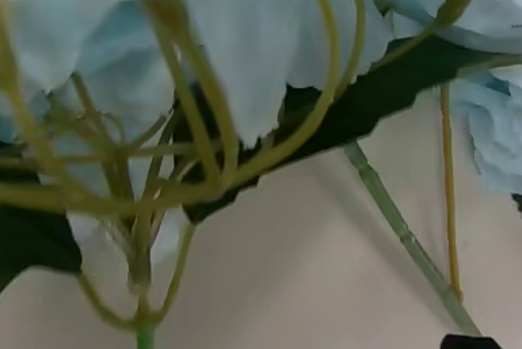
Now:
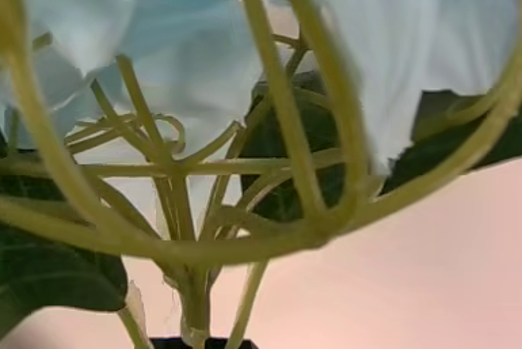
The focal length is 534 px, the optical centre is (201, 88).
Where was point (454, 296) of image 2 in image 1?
out of view
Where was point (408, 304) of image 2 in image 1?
out of view
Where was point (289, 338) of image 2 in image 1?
out of view
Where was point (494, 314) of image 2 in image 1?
out of view
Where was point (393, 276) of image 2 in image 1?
out of view
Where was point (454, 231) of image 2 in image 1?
out of view
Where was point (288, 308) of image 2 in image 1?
out of view
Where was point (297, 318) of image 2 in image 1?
out of view
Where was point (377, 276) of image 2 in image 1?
out of view
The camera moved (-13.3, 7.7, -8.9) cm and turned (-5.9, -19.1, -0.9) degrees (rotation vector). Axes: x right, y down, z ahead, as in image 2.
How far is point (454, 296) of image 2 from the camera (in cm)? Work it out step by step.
In image 1: out of view, so can't triangulate
Depth ~ 26.9 cm
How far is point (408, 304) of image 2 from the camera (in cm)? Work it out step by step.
In image 1: out of view, so can't triangulate
Depth ~ 26.9 cm
